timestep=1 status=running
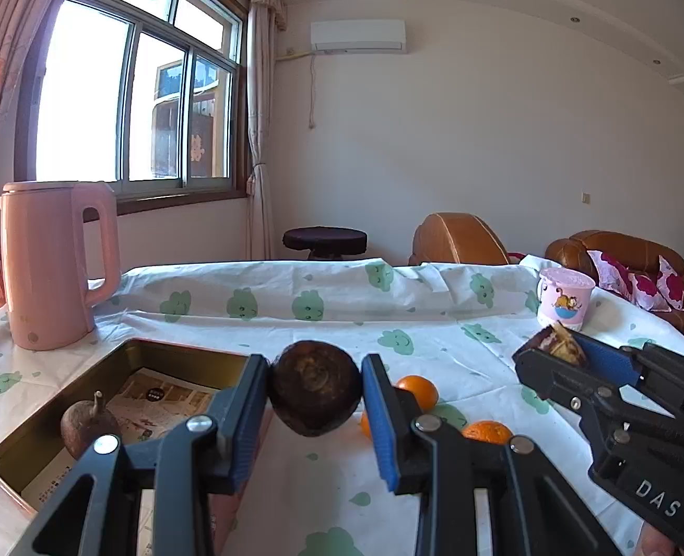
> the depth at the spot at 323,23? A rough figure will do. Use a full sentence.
The estimated depth of the spot at 323,23 from the camera is 2.0 m.
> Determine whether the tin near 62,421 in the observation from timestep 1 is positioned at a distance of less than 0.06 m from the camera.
no
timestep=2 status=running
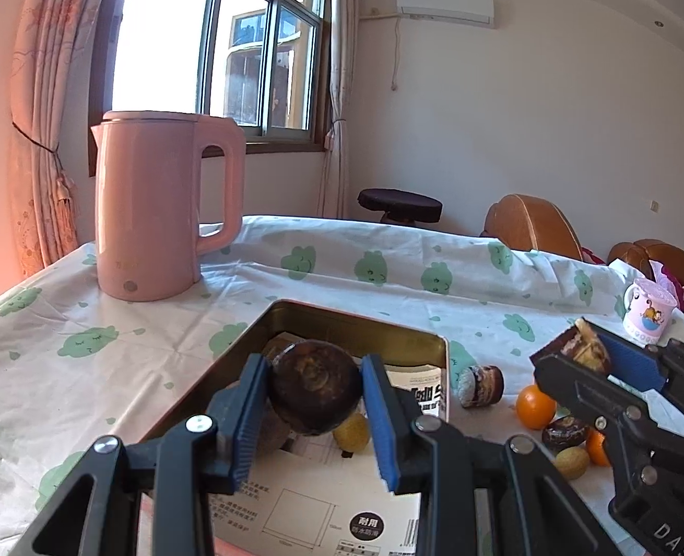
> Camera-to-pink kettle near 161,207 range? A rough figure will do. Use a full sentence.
The pink kettle near 161,207 is at a depth of 0.3 m.
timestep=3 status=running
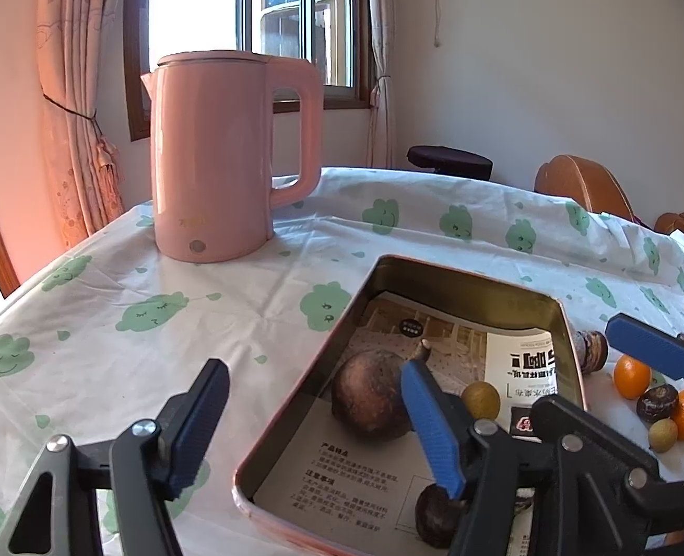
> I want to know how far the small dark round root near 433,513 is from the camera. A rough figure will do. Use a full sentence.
The camera is separated from the small dark round root near 433,513 by 0.1 m.
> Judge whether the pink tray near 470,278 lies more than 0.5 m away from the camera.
no
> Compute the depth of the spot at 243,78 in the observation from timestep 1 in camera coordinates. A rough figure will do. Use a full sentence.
The spot at 243,78 in the observation from timestep 1 is at a depth of 2.0 m.
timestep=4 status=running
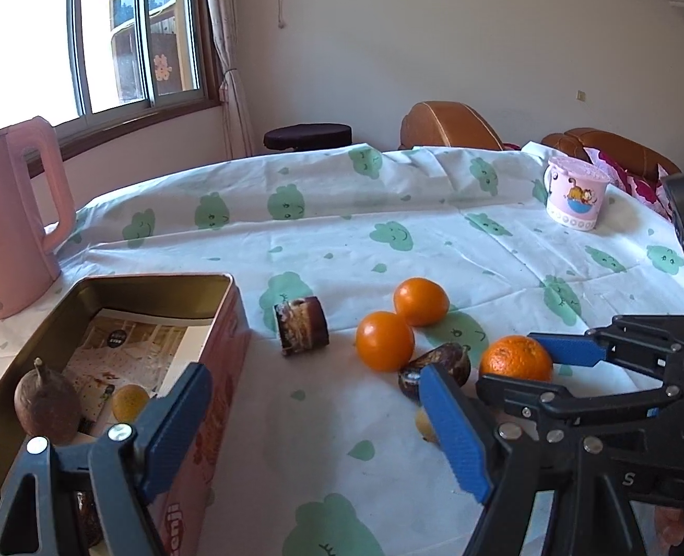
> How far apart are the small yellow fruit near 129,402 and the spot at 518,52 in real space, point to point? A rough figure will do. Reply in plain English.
Straight-line distance, the small yellow fruit near 129,402 to the spot at 518,52: 2.9 m.
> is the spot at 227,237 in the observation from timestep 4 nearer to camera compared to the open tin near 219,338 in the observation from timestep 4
no
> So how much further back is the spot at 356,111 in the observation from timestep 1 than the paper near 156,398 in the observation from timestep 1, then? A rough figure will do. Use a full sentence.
Compared with the paper near 156,398 in the observation from timestep 1, the spot at 356,111 in the observation from timestep 1 is farther from the lens by 2.1 m.
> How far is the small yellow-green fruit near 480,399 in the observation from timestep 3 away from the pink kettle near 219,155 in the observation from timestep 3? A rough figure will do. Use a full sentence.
distance from the small yellow-green fruit near 480,399 in the observation from timestep 3 to the pink kettle near 219,155 in the observation from timestep 3 is roughly 0.3 m
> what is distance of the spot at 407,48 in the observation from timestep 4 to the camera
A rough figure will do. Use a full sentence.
The picture puts the spot at 407,48 in the observation from timestep 4 at a depth of 1.9 m.
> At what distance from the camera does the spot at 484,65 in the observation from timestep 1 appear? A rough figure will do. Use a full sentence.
The camera is separated from the spot at 484,65 in the observation from timestep 1 by 2.1 m.
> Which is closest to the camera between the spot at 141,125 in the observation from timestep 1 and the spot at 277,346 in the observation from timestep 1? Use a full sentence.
Measured from the camera, the closer of the spot at 141,125 in the observation from timestep 1 and the spot at 277,346 in the observation from timestep 1 is the spot at 277,346 in the observation from timestep 1.
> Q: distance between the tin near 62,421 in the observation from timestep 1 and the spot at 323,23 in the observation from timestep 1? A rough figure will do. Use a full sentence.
In the real scene, the tin near 62,421 in the observation from timestep 1 and the spot at 323,23 in the observation from timestep 1 are separated by 2.9 m, point to point.
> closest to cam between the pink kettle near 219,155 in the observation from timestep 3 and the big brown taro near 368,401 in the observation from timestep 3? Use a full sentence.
Between the pink kettle near 219,155 in the observation from timestep 3 and the big brown taro near 368,401 in the observation from timestep 3, the one that comes first in depth is the big brown taro.
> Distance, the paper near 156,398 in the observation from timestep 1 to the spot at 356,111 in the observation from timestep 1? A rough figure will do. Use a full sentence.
The distance separating the paper near 156,398 in the observation from timestep 1 and the spot at 356,111 in the observation from timestep 1 is roughly 2.6 m.
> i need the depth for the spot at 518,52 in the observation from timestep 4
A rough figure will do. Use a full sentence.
The picture puts the spot at 518,52 in the observation from timestep 4 at a depth of 1.8 m.
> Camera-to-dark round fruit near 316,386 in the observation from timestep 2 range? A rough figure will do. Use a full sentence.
The depth at the dark round fruit near 316,386 in the observation from timestep 2 is 0.1 m.
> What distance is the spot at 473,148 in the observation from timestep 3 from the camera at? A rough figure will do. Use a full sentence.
The camera is separated from the spot at 473,148 in the observation from timestep 3 by 2.2 m.
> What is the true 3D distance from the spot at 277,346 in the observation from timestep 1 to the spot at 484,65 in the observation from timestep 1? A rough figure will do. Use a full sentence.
The estimated distance from the spot at 484,65 in the observation from timestep 1 to the spot at 277,346 in the observation from timestep 1 is 2.9 m.
